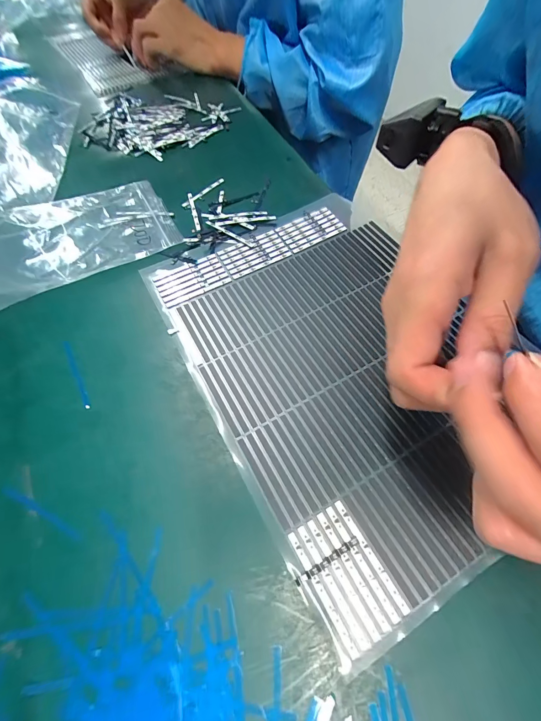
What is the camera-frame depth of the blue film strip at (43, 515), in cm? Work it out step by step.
Edge pixels: (3, 487), (81, 538)
Real span across the line of sight: about 5.4 cm
Span in the image = sqrt((81 - 3)^2 + (538 - 487)^2) = 93 px
Focal length: about 320 px
Distance = focal length * real span / span in the image = 320 * 5.4 / 93 = 18.6 cm
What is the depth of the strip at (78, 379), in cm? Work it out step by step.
Edge pixels: (65, 342), (89, 409)
Real span across the line of sight: about 5.3 cm
Span in the image = sqrt((89 - 65)^2 + (409 - 342)^2) = 71 px
Distance = focal length * real span / span in the image = 320 * 5.3 / 71 = 23.9 cm
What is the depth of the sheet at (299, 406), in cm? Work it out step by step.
Edge pixels: (252, 236), (438, 611)
Real span across the line of sight: about 32.1 cm
Span in the image = sqrt((438 - 252)^2 + (611 - 236)^2) = 419 px
Distance = focal length * real span / span in the image = 320 * 32.1 / 419 = 24.5 cm
